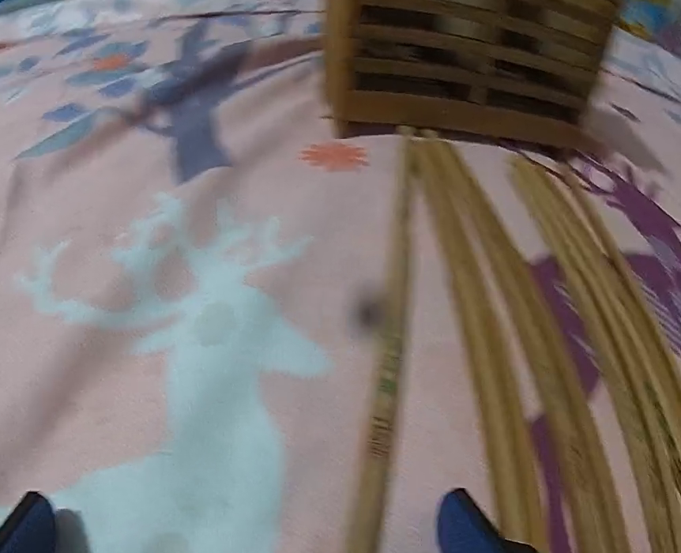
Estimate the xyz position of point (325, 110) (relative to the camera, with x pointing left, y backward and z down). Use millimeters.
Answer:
(5, -244, -87)

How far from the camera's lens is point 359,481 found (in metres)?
0.117

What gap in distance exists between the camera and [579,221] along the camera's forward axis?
0.211 m

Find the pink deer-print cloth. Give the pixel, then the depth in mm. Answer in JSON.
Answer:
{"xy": [9, 265], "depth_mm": 147}

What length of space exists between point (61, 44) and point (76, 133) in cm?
17.7

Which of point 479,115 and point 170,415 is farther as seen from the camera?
point 479,115

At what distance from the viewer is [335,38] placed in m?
0.217

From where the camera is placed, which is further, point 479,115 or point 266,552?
point 479,115

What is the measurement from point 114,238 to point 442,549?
0.146 m

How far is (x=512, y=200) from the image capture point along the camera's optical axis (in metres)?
0.214

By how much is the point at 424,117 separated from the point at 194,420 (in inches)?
7.19

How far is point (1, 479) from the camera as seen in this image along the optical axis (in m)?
0.097

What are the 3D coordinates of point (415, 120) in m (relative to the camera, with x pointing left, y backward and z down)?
(-0.040, -0.234, -0.078)

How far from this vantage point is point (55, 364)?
12.4 centimetres

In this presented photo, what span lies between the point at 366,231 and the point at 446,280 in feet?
0.113

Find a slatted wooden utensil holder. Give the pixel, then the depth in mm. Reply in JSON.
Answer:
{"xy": [468, 5], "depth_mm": 194}

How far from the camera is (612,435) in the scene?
14.0 centimetres

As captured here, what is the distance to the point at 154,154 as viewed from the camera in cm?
19.8

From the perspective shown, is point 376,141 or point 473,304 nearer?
point 473,304
